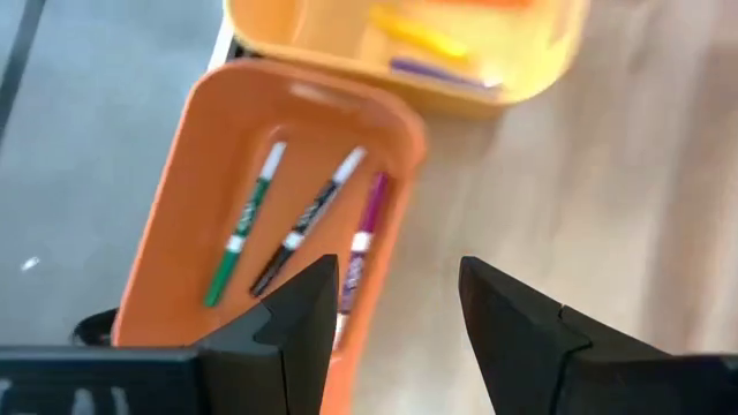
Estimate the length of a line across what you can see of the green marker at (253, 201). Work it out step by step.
Physical size ≈ 13.5 cm
Edge pixels: (209, 305), (279, 142)
Apparent size = √((279 - 209)² + (305 - 142)²) = 177 px
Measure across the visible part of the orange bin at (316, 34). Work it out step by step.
Physical size ≈ 16.9 cm
Edge pixels: (270, 58), (571, 58)
Apparent size = 571 - 270 = 301 px
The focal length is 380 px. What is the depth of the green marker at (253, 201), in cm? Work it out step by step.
Depth = focal length × physical size / apparent size = 380 × 13.5 / 177 = 29.0 cm
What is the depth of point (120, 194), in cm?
121.7
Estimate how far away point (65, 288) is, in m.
1.221
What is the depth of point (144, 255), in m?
0.219
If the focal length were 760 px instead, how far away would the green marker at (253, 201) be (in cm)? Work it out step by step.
Depth = focal length × physical size / apparent size = 760 × 13.5 / 177 = 58.0 cm
